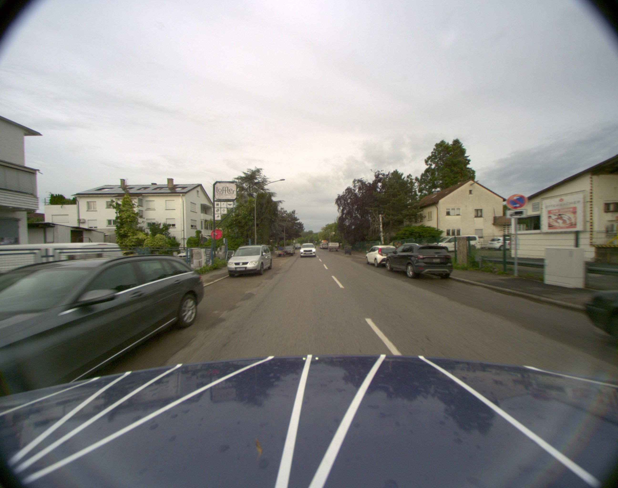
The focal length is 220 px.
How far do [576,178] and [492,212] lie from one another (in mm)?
19222

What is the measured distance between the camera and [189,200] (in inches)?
1343

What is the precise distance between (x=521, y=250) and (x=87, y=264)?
24016 millimetres

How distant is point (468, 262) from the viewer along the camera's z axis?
37.2ft

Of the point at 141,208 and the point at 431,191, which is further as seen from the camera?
the point at 431,191

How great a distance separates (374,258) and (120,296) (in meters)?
13.8

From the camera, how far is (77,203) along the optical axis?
32.6 meters

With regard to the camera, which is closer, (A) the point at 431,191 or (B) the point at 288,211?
(A) the point at 431,191

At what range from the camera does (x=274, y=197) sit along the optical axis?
35.4 m

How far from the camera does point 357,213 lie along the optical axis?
4155cm

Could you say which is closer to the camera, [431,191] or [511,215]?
[511,215]

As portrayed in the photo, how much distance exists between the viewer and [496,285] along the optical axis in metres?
8.06

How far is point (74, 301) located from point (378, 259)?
13816 millimetres

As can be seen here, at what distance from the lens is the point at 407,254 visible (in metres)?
10.1

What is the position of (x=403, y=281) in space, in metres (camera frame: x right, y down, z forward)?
(4.18, 1.57, 9.72)

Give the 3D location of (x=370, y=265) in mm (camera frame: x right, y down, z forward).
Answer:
(4590, 1476, 16526)

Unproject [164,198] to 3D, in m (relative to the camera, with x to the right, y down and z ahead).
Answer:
(-22.04, -7.23, 32.90)

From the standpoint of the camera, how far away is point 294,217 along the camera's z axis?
2737 inches

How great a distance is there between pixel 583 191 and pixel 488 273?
28.8ft

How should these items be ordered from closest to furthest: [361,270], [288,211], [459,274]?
[459,274] → [361,270] → [288,211]

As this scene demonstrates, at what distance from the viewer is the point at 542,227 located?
14376 mm

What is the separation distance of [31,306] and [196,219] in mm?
36901

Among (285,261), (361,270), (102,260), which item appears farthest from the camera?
(285,261)
